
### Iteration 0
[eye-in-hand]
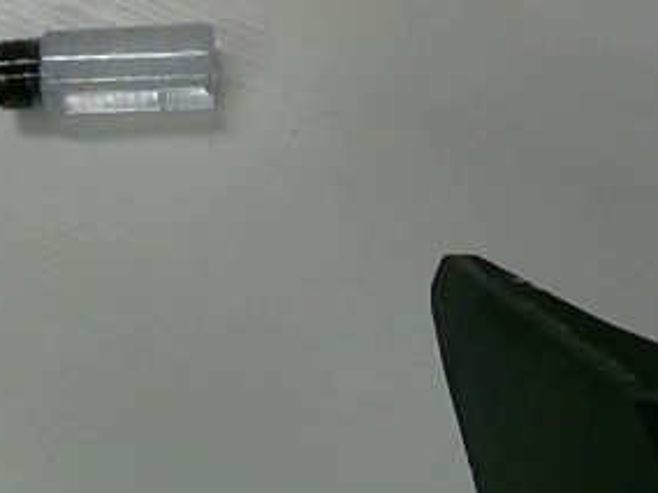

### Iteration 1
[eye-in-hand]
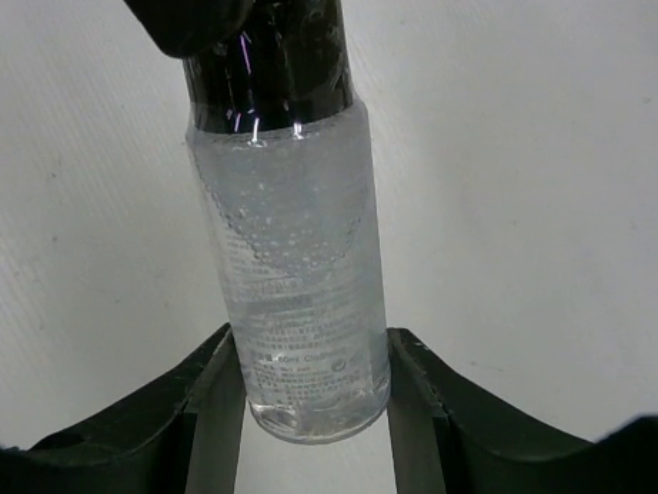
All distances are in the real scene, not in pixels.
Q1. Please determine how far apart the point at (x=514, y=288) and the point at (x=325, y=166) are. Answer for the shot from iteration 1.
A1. 27.4 centimeters

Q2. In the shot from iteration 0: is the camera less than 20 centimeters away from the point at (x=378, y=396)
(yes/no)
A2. no

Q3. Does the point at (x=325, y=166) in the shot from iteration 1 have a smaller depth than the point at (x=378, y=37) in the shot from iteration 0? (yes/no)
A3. yes

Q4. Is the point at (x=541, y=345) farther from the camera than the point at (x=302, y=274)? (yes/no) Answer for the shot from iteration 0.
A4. no

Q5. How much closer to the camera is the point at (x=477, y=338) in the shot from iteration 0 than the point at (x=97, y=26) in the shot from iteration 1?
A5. 18.3 centimeters

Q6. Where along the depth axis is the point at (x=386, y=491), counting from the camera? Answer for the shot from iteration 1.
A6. 32.0 centimeters

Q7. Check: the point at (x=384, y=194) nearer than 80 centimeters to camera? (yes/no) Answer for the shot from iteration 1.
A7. yes

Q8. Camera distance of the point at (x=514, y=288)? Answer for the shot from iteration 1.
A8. 34.5 centimeters

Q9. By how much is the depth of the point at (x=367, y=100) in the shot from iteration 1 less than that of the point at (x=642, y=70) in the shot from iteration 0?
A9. 5.2 centimeters

